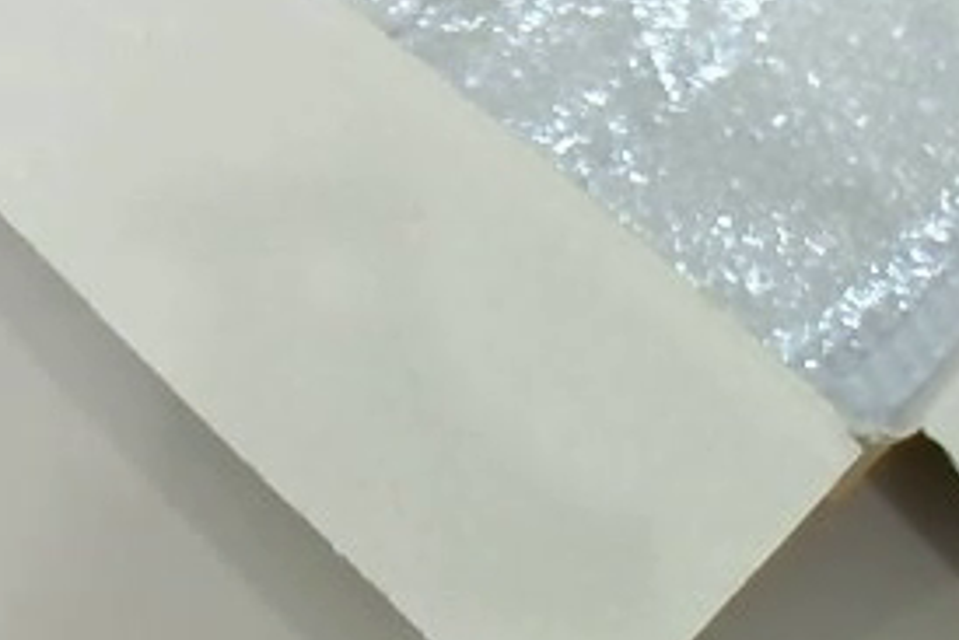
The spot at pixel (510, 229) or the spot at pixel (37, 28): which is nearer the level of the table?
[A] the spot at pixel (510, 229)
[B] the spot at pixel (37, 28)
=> B
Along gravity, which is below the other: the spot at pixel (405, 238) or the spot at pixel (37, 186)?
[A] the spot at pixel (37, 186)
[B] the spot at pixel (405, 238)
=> A
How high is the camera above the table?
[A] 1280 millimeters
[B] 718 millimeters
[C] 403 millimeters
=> C
